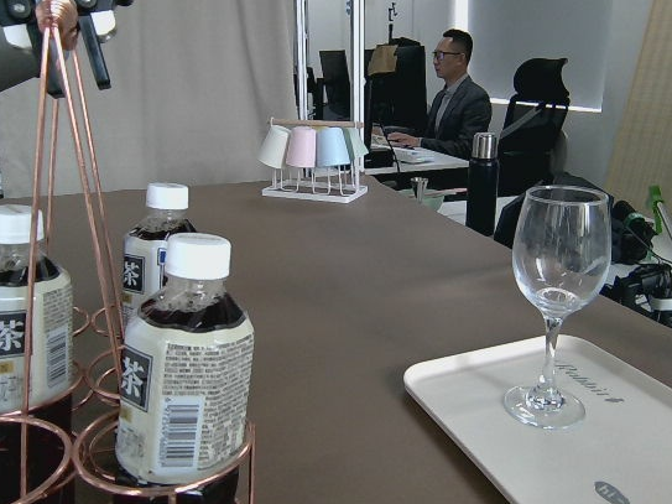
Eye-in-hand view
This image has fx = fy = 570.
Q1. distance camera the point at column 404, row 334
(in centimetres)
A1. It's 66.9 cm away.

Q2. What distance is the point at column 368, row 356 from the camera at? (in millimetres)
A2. Depth: 622 mm.

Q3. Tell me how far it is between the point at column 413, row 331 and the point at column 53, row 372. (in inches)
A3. About 17.1 in.

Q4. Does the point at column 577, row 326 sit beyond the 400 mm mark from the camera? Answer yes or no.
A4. yes

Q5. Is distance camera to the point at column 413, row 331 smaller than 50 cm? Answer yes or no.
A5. no

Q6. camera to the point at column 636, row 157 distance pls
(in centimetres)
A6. Roughly 274.2 cm.

